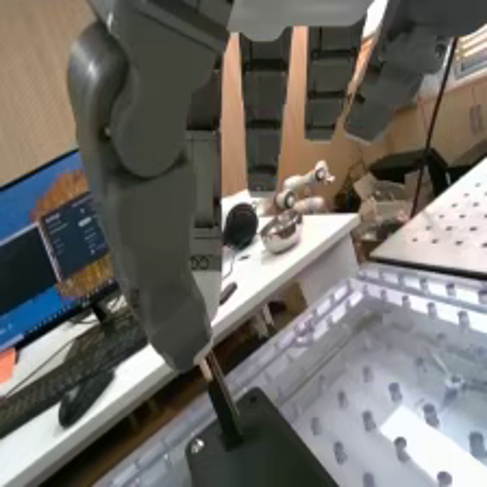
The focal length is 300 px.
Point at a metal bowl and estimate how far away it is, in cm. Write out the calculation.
Pixel: (281, 233)
Endpoints: (263, 242), (301, 222)
Size in the image = sqrt((301 - 263)^2 + (242 - 222)^2) = 43 px
Actual size: about 10.3 cm
Distance from the camera = focal length * actual size / size in the image = 300 * 10.3 / 43 = 71.9 cm
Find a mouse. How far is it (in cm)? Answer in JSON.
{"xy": [75, 403], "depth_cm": 52.2}
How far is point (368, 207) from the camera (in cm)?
227.8
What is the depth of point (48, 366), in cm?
85.6
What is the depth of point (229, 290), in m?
0.67
